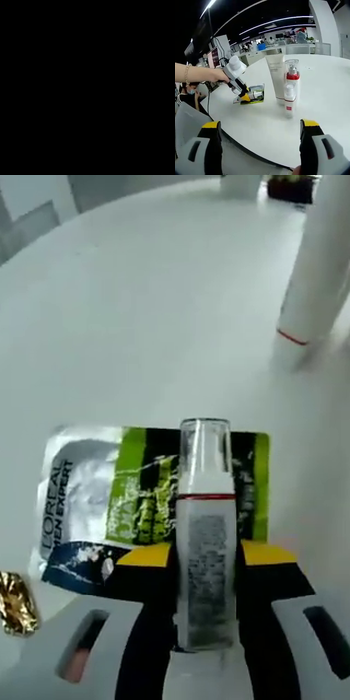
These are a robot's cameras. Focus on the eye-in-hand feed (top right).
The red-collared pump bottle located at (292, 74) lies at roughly 19.7 cm from the camera.
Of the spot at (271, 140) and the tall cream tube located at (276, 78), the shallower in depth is the spot at (271, 140).
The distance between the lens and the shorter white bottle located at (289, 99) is 18.3 cm.
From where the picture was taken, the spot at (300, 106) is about 25.5 cm away.
